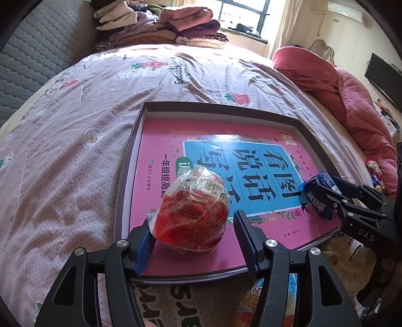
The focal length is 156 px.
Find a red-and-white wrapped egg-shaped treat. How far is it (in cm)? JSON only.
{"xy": [195, 211], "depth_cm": 8.9}
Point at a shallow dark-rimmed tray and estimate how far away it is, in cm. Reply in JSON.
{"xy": [128, 161], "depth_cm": 14.6}
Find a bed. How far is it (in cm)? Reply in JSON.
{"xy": [75, 156], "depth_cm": 15.6}
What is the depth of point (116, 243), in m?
0.073
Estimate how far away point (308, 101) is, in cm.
40.9
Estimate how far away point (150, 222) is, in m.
0.093
